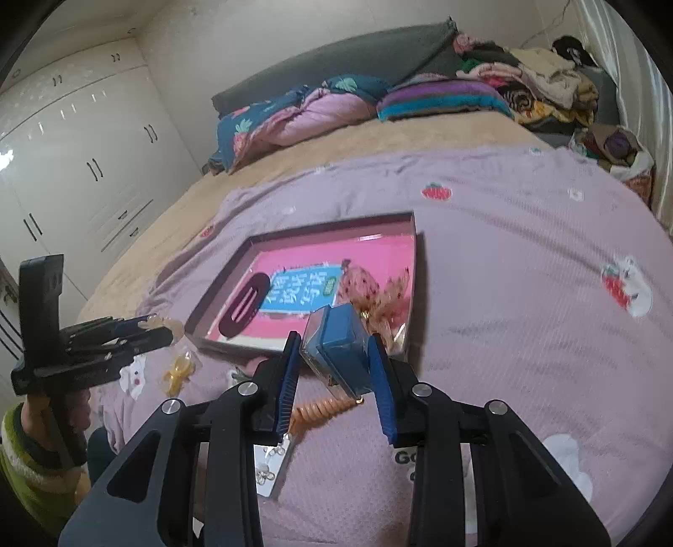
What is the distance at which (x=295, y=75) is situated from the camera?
5.247 feet

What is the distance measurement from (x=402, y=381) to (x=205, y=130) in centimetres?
301.0

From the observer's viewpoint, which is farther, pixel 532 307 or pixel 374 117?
pixel 374 117

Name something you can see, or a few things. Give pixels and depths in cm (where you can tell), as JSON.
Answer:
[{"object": "earring card", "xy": [271, 465], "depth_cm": 18.3}, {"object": "blue insert", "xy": [337, 347], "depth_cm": 10.5}, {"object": "clear bag", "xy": [179, 373]}, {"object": "orange spiral hair tie", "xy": [322, 410]}]

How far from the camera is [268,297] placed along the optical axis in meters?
0.37

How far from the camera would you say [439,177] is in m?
0.46

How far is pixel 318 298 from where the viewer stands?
33.1cm

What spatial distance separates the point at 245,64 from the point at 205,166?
44.34 inches

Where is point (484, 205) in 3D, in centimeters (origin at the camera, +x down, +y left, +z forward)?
(-11.4, -24.0, 35.2)

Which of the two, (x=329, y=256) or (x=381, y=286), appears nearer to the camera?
(x=381, y=286)

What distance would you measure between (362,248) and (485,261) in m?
0.18

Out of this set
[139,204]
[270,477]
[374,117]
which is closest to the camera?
[270,477]

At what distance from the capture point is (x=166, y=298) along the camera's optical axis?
48.4 cm

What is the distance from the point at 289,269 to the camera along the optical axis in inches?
16.00

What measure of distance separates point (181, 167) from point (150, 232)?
1715mm

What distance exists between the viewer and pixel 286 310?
33.5 centimetres

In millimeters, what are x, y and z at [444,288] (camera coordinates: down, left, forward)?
(13, -125, 274)

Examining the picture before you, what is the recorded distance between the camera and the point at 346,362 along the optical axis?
0.354 feet
